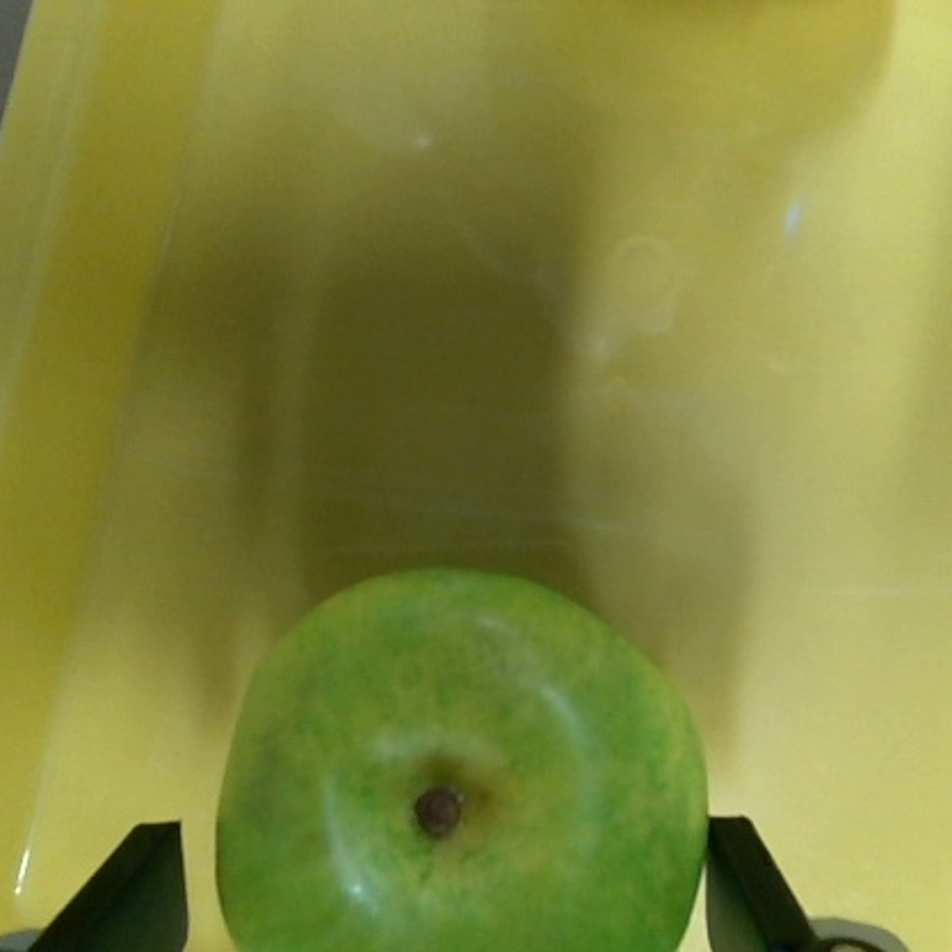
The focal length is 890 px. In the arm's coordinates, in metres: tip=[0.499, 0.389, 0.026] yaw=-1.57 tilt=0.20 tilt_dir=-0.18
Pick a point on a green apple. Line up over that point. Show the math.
Green apple: at (464, 816)
Where the gripper would land: (445, 836)
Gap right in the picture ≈ 0.004 m
Gap up in the picture ≈ 0.013 m
Picture right, in the arm's axes = (cos(yaw), sin(yaw)) = (cos(-1.57), sin(-1.57)) = (0.001, -1.000)
Picture up, in the arm's axes = (-sin(yaw), cos(yaw)) = (1.000, 0.001)
Move = gap right * picture right + gap up * picture up = 0.004 * (0.001, -1.000) + 0.013 * (1.000, 0.001) = (0.013, -0.004) m
New position = tip + move = (0.499, 0.389) + (0.013, -0.004) = (0.512, 0.385) m
Distance to move = sqrt(0.013^2 + (-0.004)^2) = 0.014 m
Lined up to begin with (within 0.02 m)? 0.014 < 0.02, so yes
